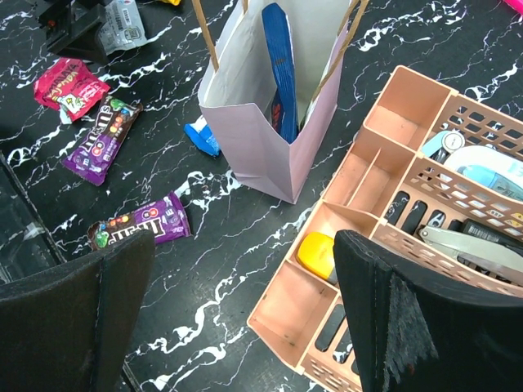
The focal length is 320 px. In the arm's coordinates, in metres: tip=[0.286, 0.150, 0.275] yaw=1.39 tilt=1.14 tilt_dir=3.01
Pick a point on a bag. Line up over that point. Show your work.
Bag: at (237, 90)
Where the gripper would land: (273, 265)
Offset right in the image ≈ -0.023 m
Offset up in the image ≈ 0.150 m
Image right, in the arm's axes = (cos(yaw), sin(yaw)) = (cos(1.39), sin(1.39)) = (0.180, 0.984)
Image up, in the arm's axes = (-sin(yaw), cos(yaw)) = (-0.984, 0.180)
Move = offset right · image right + offset up · image up = -0.023 · (0.180, 0.984) + 0.150 · (-0.984, 0.180) = (-0.152, 0.004) m
Target = tip + move = (0.286, 0.150) + (-0.152, 0.004) = (0.134, 0.154) m
Distance to move = √((-0.152)² + 0.004²) = 0.152 m
Lined up already (within 0.02 m)? 0.152 ≥ 0.02, so no
